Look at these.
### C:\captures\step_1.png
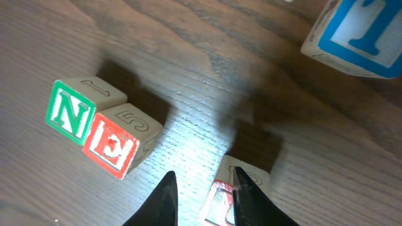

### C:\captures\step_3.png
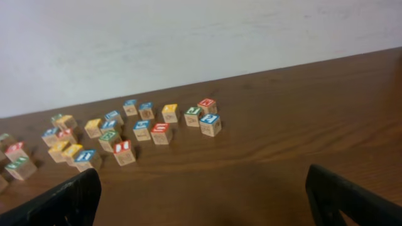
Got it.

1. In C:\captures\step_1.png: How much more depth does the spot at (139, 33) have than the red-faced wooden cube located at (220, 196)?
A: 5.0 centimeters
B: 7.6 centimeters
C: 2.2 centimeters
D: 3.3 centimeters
C: 2.2 centimeters
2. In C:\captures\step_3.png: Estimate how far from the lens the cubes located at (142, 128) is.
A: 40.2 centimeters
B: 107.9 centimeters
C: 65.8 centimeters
A: 40.2 centimeters
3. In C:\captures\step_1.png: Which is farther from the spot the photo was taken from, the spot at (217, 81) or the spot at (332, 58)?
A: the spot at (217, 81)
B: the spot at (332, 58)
A: the spot at (217, 81)
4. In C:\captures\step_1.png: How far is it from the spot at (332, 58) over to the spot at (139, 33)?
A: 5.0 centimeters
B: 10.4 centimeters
B: 10.4 centimeters
